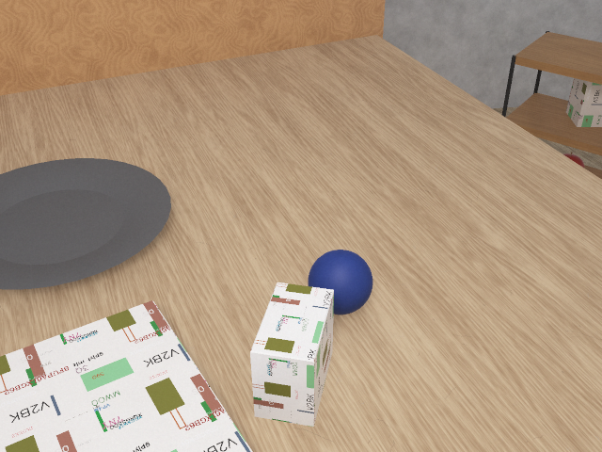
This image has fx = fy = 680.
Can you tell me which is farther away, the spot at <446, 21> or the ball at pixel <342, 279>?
The spot at <446, 21>.
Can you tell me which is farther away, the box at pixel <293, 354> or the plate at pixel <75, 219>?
The plate.
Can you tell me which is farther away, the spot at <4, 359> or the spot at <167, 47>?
The spot at <167, 47>.
